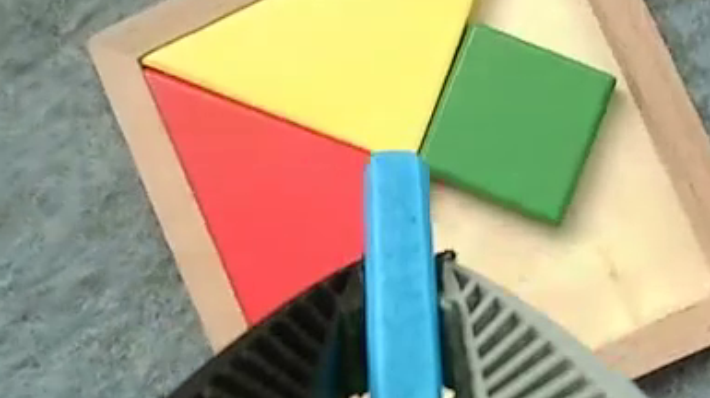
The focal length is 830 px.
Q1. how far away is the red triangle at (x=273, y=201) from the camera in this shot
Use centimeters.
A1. ~18.9 centimeters

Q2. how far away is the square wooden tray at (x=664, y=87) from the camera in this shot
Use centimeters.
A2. ~18.6 centimeters

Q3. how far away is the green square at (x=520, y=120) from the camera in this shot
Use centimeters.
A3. ~18.6 centimeters

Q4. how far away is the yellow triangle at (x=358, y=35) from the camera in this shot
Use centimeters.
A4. ~19.0 centimeters

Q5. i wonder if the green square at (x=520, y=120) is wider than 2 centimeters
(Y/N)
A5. Y

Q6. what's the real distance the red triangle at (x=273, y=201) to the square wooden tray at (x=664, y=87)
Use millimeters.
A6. ~92 millimeters

